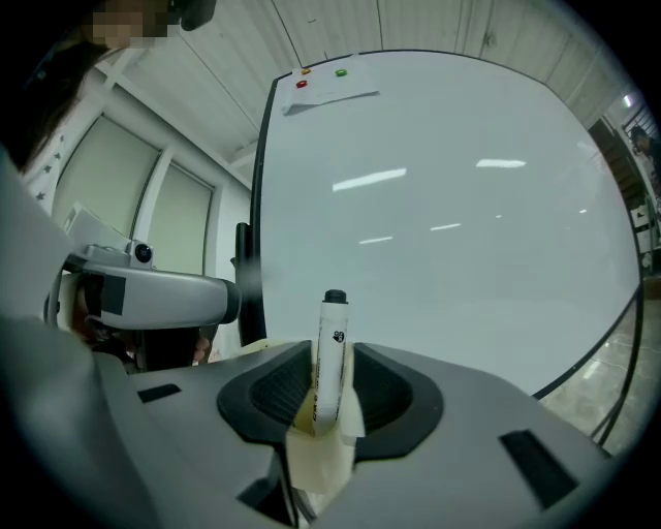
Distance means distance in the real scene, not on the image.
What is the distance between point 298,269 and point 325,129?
0.239m

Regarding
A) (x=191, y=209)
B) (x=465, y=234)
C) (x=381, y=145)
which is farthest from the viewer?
(x=191, y=209)

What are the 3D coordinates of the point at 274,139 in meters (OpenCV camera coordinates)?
(-0.110, -0.236, 0.243)

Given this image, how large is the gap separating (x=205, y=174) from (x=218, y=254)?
2.714 ft

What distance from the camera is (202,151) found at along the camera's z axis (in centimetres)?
101.7

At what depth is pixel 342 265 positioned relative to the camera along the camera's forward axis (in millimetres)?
183

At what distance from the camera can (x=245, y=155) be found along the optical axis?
1196mm

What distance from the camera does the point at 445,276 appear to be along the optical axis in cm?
15.0

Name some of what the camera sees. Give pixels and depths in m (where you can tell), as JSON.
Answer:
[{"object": "white marker", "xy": [332, 355], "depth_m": 0.092}, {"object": "pale yellow paper holder", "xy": [316, 450]}, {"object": "whiteboard", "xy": [466, 206], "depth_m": 0.149}]

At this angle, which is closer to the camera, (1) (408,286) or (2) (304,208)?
(1) (408,286)

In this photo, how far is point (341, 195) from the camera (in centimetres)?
19.5

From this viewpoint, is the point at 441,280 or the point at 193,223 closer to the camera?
the point at 441,280

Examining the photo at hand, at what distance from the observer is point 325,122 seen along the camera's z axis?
0.221 metres

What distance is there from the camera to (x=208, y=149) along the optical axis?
102.1 cm

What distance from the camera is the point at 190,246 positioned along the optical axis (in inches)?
46.74

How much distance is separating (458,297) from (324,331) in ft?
0.503

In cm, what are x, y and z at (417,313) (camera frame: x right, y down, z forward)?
(9.4, 5.5, 15.3)

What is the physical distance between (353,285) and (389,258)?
51 millimetres
